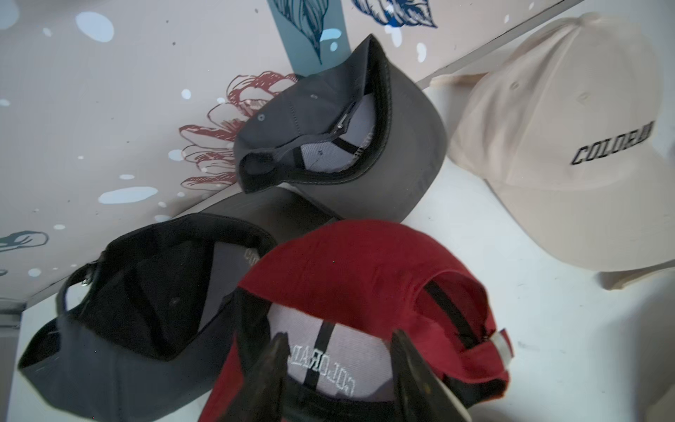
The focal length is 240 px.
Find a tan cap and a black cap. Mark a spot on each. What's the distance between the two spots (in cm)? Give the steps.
Tan cap: at (556, 128), depth ≈ 22.6 cm
Black cap: at (380, 135), depth ≈ 29.4 cm
Difference across the image ≈ 15.6 cm
Depth difference = 29.4 - 22.6 = 6.8 cm
Straight-line distance = √(difference across the image² + depth difference²) = √(15.6² + 6.8²) = 17.0 cm
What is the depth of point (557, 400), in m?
0.20
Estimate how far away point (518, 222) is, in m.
0.27
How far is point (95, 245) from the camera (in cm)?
37.0
